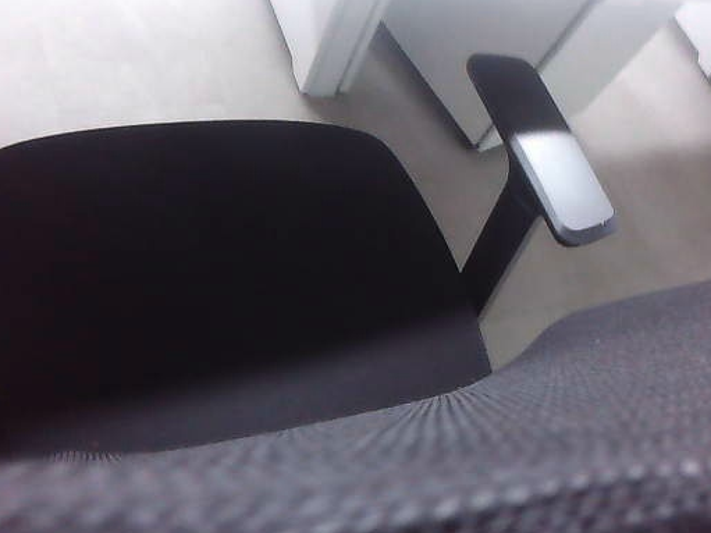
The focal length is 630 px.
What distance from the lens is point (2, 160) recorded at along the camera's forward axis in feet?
1.777

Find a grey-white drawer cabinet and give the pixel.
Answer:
(493, 36)

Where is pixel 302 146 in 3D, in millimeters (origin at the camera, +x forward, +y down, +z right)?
(651, -124, -55)

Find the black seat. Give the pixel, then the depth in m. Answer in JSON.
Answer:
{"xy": [199, 252], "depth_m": 0.558}

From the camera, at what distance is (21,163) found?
1.787 feet

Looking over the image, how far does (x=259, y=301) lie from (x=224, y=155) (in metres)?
0.156

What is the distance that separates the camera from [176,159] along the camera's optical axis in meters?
0.596

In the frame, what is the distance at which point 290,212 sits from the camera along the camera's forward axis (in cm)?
60.9

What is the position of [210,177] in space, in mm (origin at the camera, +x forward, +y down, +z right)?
(598, -84, -136)

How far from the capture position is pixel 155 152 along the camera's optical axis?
1.941 feet

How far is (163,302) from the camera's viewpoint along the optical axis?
0.527m

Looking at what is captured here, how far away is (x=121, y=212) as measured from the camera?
55.1 cm

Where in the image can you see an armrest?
(547, 152)

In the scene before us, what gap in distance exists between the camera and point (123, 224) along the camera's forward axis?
546 mm

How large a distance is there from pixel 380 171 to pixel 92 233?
0.291 meters
